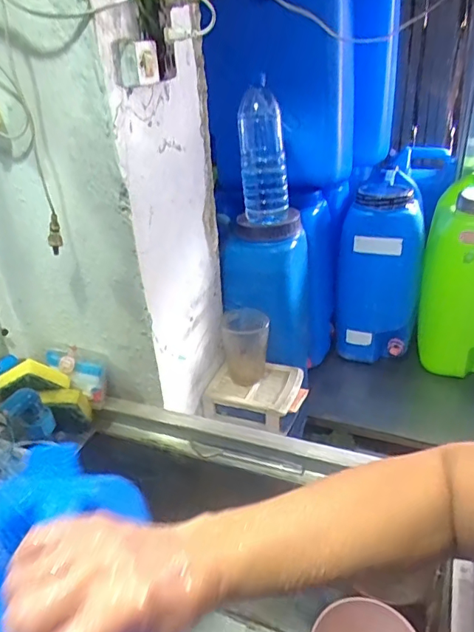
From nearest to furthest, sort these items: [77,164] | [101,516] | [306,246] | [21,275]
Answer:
[101,516] < [77,164] < [21,275] < [306,246]

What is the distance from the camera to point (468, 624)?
17.60 inches

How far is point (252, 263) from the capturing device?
2.994 ft

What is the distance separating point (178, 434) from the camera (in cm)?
72.3

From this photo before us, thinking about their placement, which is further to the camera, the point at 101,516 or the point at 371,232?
the point at 371,232

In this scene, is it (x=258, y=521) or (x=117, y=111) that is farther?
(x=117, y=111)

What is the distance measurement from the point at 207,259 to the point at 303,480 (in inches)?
16.27

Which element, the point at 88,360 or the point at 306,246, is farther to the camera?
the point at 306,246

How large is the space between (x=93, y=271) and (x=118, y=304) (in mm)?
59

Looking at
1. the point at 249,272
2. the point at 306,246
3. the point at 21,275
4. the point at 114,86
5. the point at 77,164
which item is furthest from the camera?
the point at 306,246

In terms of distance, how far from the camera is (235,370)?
950 mm

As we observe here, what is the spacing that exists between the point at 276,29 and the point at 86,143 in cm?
42.5

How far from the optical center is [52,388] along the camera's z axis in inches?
28.88

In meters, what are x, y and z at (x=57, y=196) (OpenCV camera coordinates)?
(-0.239, -0.159, 0.648)

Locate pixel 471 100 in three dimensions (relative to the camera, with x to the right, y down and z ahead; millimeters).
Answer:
(969, -890, 2005)

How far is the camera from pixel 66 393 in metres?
0.731

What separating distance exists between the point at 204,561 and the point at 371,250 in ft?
3.105

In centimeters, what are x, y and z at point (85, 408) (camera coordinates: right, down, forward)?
(-23.4, 14.3, 74.7)

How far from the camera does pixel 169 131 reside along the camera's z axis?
2.226 ft

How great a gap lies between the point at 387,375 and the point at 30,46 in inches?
41.18

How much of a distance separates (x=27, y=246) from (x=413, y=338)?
36.22 inches

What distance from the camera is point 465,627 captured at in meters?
0.447

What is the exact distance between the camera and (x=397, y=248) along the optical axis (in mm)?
1102
